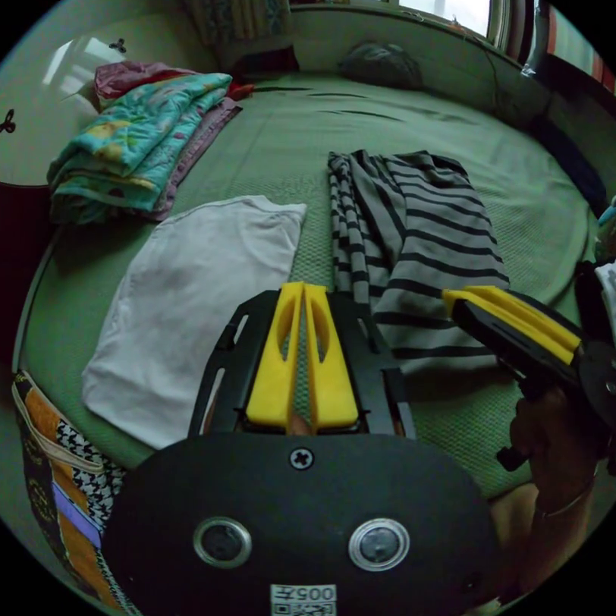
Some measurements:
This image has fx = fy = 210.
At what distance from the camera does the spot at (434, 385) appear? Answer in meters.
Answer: 0.208
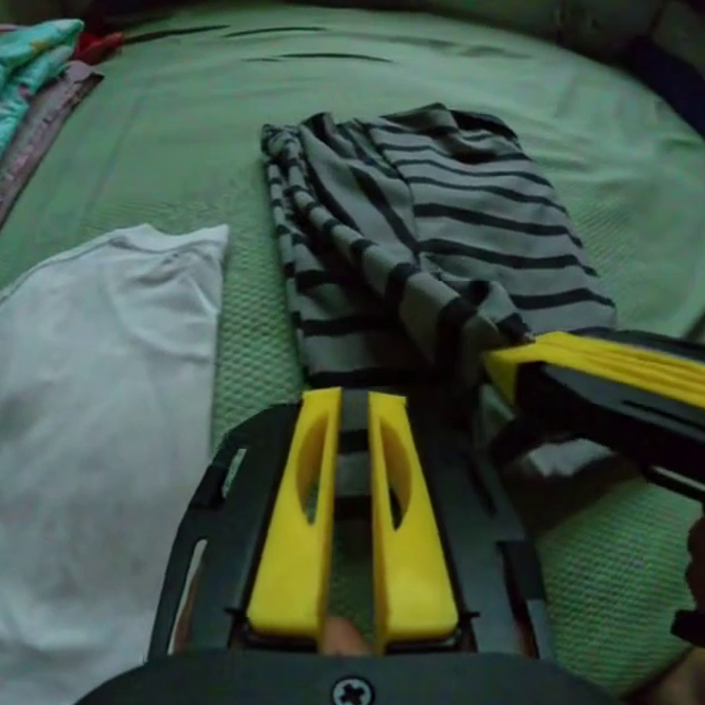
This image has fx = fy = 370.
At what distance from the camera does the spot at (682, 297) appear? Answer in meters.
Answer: 0.314
